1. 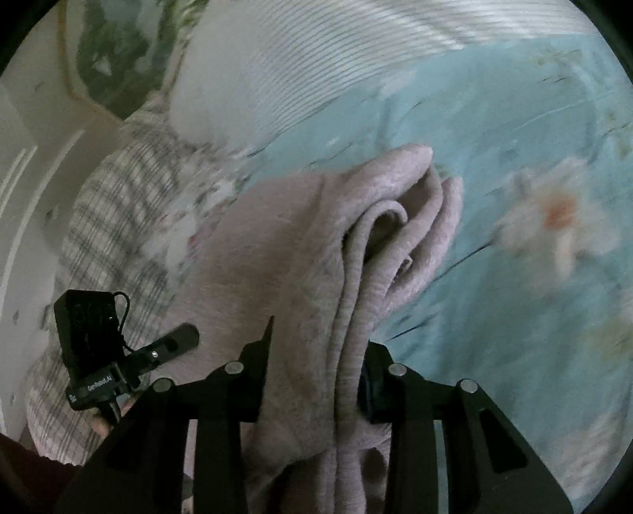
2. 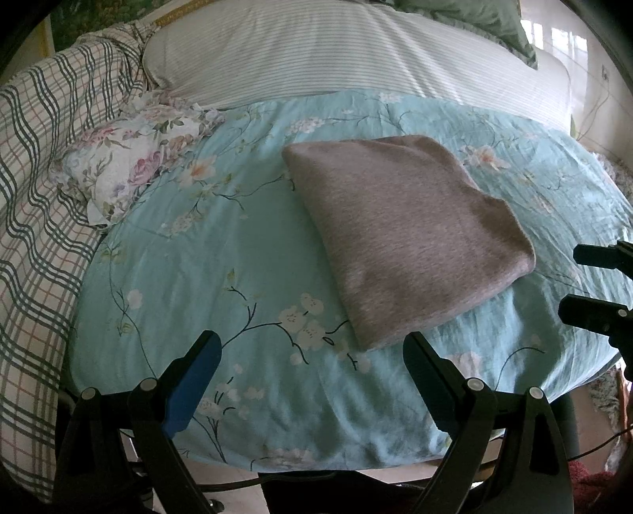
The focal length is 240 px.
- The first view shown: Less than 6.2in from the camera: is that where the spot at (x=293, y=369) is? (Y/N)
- Y
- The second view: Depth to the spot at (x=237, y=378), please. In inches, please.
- 7.7in, roughly.
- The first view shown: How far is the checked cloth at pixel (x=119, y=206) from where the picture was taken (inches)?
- The checked cloth at pixel (x=119, y=206) sits about 21.0in away.
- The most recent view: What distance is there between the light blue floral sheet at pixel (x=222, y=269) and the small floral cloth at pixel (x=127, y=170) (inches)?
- About 14.4in, straight-line.
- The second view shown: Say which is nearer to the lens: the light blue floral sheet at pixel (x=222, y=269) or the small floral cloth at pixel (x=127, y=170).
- It looks like the light blue floral sheet is nearer.
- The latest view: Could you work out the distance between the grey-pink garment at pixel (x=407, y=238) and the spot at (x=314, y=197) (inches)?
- I'd say 4.3in.
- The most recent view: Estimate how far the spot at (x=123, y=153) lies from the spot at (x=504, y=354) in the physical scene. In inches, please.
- roughly 27.6in
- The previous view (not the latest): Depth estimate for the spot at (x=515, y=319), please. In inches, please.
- The camera is 4.2in from the spot at (x=515, y=319).
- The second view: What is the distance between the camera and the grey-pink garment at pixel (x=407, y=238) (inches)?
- 8.7in, roughly.
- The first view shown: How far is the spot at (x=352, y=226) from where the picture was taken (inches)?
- The depth is 3.7in.
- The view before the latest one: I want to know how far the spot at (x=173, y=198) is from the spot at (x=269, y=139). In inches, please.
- I'd say 14.1in.
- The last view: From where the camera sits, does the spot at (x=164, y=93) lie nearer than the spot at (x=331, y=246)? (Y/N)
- N
